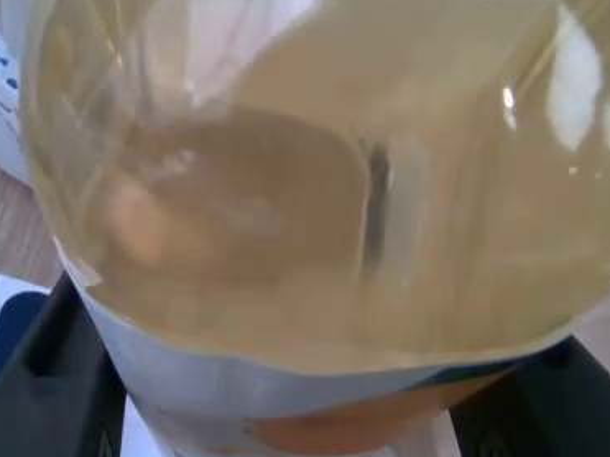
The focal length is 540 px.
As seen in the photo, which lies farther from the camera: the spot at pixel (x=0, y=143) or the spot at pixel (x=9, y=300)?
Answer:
The spot at pixel (x=0, y=143).
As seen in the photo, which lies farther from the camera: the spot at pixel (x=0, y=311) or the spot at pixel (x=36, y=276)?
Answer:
The spot at pixel (x=36, y=276).
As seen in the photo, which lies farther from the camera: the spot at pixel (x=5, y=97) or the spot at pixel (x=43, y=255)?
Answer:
The spot at pixel (x=43, y=255).
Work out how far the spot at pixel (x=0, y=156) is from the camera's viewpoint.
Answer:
~23.4 centimeters.
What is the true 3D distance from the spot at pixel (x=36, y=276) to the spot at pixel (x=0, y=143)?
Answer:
~6.4 centimeters.
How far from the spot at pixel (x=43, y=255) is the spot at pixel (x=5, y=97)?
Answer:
~7.9 centimeters.
